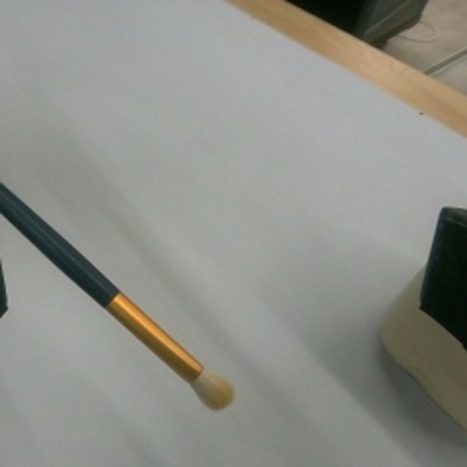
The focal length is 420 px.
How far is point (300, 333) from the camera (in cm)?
22.6
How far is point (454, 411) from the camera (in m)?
0.193
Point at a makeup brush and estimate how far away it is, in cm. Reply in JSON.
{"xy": [213, 388], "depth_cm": 13.0}
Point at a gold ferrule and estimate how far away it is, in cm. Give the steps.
Pixel: (127, 312)
Edges: (112, 299), (197, 377)
Size in the image = √((197 − 112)² + (377 − 299)²) = 115 px
Actual size ≈ 3.5 cm
Distance from the camera = focal length × actual size ÷ size in the image = 420 × 3.5 ÷ 115 = 12.8 cm
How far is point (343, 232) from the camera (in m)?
0.272
